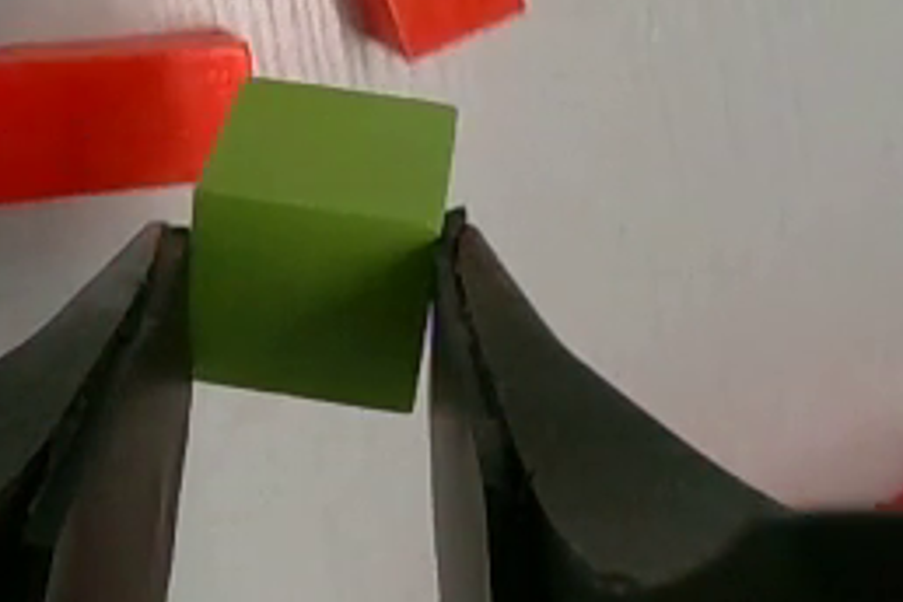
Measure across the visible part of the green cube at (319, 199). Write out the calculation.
Real size ≈ 3.5 cm
Endpoints: (290, 393), (337, 89)
Apparent size = √((337 − 290)² + (393 − 89)²) = 308 px
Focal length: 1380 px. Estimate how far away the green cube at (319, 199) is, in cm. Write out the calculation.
Depth = focal length × real size / apparent size = 1380 × 3.5 / 308 = 15.7 cm
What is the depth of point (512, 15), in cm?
28.1
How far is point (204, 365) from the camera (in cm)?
15.4
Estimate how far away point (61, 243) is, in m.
0.265
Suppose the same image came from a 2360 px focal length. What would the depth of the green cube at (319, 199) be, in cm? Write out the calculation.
Depth = focal length × real size / apparent size = 2360 × 3.5 / 308 = 26.8 cm
